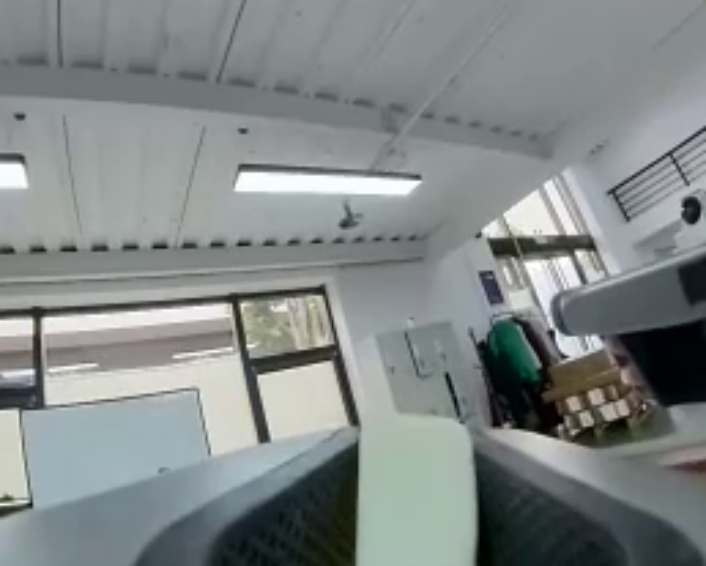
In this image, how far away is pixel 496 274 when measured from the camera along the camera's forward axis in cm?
529.9

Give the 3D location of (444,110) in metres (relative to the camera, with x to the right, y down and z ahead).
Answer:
(0.595, -1.133, 2.511)

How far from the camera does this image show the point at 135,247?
320.4 cm

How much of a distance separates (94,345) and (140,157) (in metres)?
1.893

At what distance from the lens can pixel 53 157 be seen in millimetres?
1985

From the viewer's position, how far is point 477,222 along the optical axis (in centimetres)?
408.5

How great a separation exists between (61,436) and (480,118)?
3.534 meters

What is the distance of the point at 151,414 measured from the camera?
8.731 ft

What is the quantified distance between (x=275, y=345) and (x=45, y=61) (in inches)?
117.08

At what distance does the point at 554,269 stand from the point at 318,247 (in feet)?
14.492

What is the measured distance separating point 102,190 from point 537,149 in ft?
10.676

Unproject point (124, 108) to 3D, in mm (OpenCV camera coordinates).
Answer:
(-1009, -736, 1593)

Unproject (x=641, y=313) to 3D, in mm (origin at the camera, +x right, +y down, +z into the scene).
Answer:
(142, 18, 177)

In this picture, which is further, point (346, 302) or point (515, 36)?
point (346, 302)

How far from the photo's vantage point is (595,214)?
7.436 metres

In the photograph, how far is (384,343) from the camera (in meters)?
3.582

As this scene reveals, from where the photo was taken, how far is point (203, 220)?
3.079 m

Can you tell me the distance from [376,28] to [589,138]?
6.984ft

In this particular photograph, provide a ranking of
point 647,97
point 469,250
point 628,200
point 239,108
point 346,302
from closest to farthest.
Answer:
1. point 239,108
2. point 647,97
3. point 346,302
4. point 469,250
5. point 628,200

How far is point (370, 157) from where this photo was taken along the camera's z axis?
282.8cm

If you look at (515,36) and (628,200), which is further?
(628,200)

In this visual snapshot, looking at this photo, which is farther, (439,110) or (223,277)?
(223,277)

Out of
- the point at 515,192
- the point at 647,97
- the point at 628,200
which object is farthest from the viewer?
the point at 628,200
